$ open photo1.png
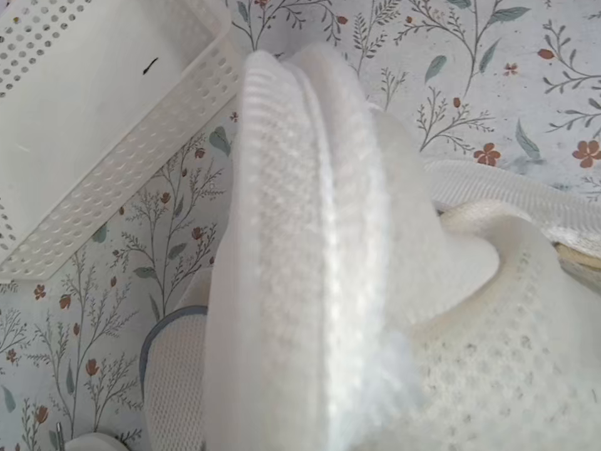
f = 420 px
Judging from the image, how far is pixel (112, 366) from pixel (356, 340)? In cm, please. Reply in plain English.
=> Looks like 40.4cm.
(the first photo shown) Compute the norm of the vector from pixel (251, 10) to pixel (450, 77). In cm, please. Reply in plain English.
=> I'd say 21.2cm.
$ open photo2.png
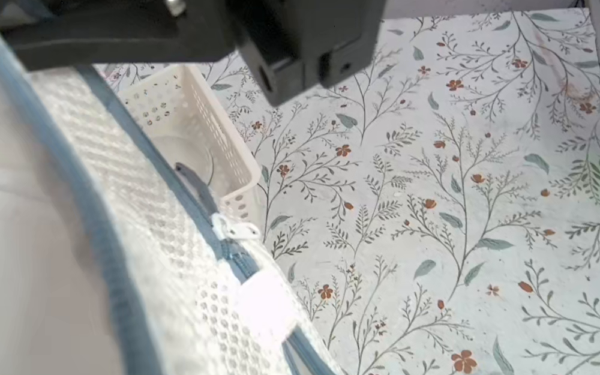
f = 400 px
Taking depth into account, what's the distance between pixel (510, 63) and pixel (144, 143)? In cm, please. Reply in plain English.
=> approx 57.3cm
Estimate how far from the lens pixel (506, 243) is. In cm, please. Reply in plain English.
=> It's 43.1cm away.
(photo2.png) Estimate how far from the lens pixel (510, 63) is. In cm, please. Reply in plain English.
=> I'd say 58.5cm.
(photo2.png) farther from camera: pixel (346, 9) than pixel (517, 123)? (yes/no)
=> no
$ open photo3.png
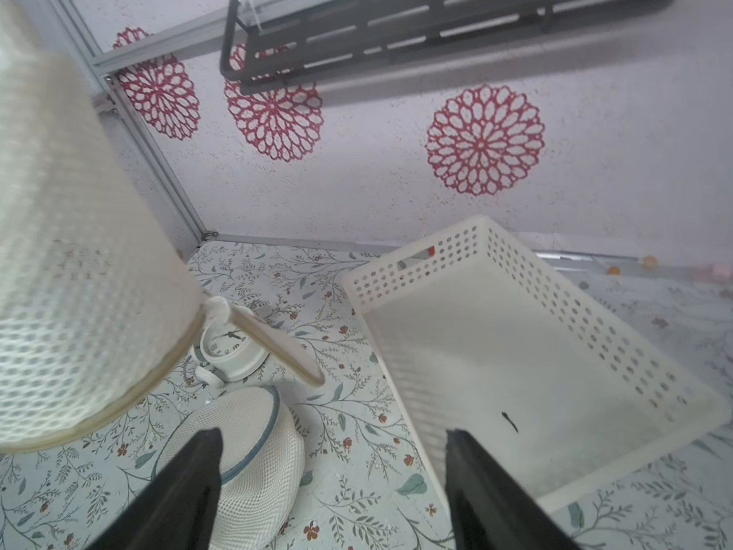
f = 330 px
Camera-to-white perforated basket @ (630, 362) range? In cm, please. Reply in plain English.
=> 38.3cm.
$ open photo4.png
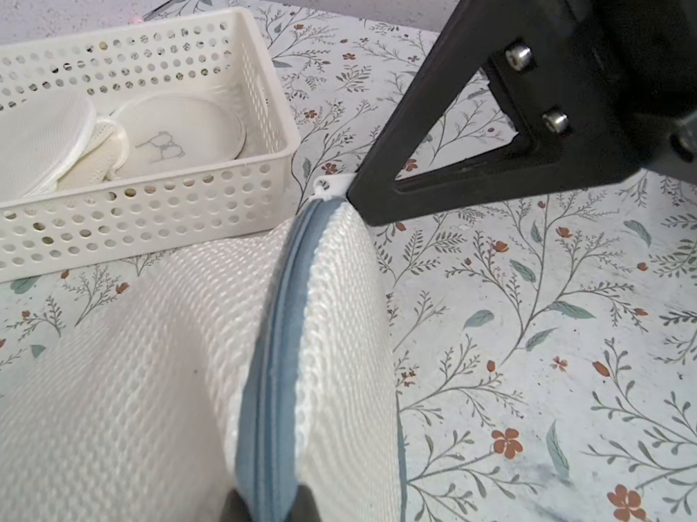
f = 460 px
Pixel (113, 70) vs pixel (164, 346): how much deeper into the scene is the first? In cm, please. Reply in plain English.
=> About 36.5cm further away.
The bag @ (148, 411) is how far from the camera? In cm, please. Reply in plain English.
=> 11.7cm, roughly.
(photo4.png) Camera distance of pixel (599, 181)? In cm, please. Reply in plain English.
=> It's 15.3cm away.
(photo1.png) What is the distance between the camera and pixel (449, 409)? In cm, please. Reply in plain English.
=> Pixel (449, 409) sits about 8.9cm away.
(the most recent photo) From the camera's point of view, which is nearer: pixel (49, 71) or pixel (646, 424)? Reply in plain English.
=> Pixel (646, 424).
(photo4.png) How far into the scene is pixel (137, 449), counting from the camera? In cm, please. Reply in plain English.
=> It's roughly 11.4cm from the lens.
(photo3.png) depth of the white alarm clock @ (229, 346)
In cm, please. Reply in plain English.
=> Roughly 52.8cm.
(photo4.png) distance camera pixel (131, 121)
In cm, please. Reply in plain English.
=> Pixel (131, 121) sits about 47.5cm away.
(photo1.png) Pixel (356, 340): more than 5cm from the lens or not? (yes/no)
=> yes
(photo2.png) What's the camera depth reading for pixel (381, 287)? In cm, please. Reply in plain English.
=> Approximately 41.1cm.
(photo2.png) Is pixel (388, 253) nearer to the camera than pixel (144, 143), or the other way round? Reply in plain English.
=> The closer one is pixel (144, 143).
